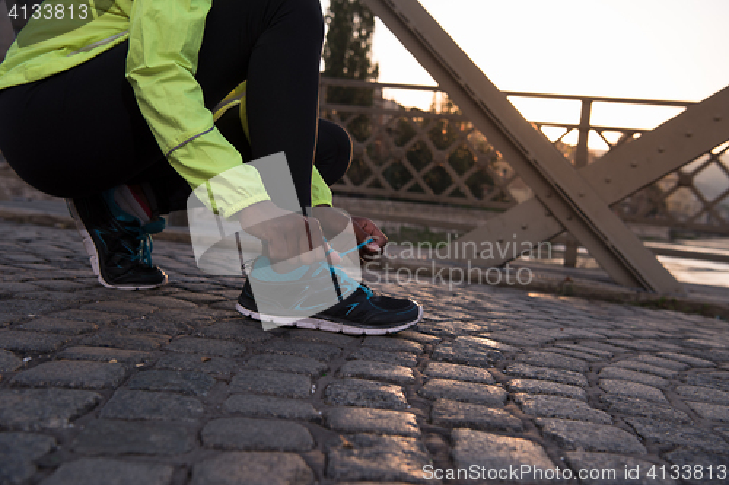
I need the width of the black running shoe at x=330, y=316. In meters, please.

It's about 0.091 m across.

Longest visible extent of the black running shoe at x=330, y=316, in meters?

Somewhere around 0.264 m.

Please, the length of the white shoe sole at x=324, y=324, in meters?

Approximately 0.266 m.

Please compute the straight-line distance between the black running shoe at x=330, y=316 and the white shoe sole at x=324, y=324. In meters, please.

About 0.014 m.

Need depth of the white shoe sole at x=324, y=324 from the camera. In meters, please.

Looks like 1.035 m.

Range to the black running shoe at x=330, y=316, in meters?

Roughly 1.032 m.

